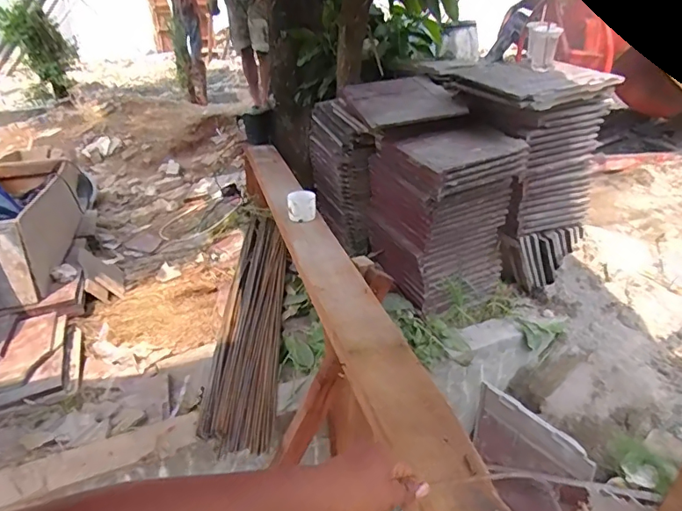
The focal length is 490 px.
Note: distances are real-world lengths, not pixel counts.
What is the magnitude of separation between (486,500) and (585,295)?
1267mm

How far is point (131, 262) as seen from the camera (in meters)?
2.298

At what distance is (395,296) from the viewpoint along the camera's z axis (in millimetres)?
1700

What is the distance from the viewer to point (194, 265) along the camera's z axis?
217.8cm

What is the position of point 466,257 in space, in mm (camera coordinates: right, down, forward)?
(429, 8, 1694)

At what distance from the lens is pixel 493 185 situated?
1.591 m

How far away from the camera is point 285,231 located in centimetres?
141.7

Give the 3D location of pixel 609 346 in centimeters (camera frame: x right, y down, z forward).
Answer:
(83.4, 28.2, 153.4)

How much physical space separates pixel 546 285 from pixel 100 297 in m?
1.699

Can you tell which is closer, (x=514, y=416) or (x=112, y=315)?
(x=514, y=416)

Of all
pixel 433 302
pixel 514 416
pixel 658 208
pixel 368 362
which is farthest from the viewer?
pixel 658 208

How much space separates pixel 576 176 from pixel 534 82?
14.42 inches

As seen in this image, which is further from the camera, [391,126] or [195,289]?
[195,289]

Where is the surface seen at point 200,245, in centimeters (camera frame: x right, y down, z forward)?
(-66.4, -4.8, 234.0)

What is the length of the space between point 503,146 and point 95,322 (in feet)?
5.051

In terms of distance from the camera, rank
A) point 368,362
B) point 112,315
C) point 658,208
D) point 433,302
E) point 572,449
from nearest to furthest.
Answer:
1. point 368,362
2. point 572,449
3. point 433,302
4. point 112,315
5. point 658,208

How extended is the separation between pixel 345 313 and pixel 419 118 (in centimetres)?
82.1

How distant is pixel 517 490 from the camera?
145.8 cm

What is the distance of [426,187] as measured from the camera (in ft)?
4.875

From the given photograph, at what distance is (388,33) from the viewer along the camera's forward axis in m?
2.162

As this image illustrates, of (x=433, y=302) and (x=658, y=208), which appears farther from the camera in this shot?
(x=658, y=208)

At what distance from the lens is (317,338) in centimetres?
164.9

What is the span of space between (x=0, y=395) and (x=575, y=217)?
193.0 cm
